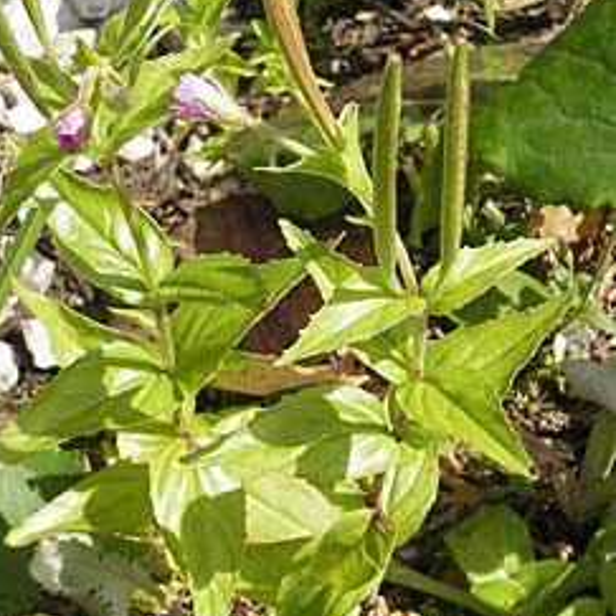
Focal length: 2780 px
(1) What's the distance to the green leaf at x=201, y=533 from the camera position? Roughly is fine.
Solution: The green leaf at x=201, y=533 lies at roughly 40 cm from the camera.
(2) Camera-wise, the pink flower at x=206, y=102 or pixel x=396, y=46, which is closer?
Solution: Out of the pink flower at x=206, y=102 and pixel x=396, y=46, closest to the camera is the pink flower at x=206, y=102.
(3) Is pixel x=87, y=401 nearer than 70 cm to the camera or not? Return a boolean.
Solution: True
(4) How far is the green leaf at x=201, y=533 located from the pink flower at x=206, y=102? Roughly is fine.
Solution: The real-world distance between the green leaf at x=201, y=533 and the pink flower at x=206, y=102 is approximately 7 cm.
